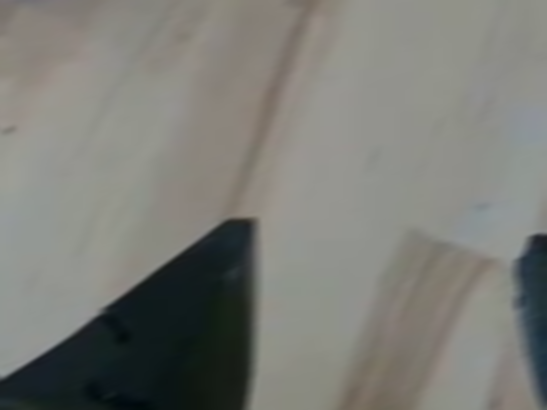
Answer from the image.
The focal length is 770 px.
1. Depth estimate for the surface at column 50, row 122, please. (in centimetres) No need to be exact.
28 centimetres
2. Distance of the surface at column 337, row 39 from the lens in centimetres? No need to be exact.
28 centimetres
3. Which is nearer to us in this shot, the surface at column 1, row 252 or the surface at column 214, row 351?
the surface at column 214, row 351
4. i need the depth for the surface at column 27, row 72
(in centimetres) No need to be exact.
29 centimetres
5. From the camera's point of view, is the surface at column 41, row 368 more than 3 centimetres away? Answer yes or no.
yes
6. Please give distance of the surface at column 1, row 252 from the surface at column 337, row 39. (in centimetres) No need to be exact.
14 centimetres
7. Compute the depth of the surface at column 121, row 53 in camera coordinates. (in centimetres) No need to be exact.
29 centimetres
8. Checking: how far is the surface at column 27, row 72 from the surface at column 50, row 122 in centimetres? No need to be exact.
2 centimetres
